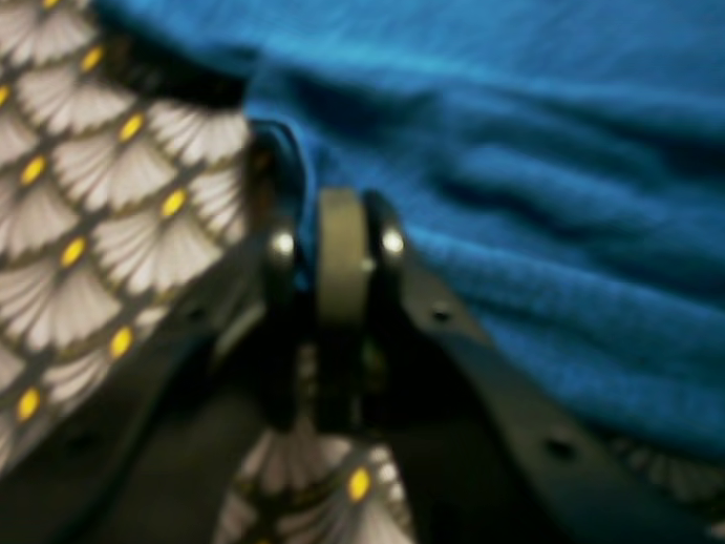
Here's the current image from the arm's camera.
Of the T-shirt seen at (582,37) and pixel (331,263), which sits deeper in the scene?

The T-shirt seen at (582,37)

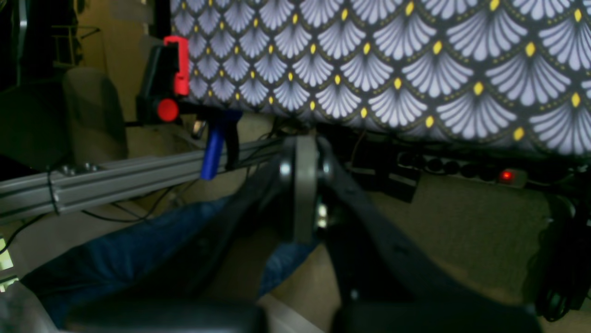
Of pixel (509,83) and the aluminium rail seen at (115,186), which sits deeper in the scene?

The aluminium rail seen at (115,186)

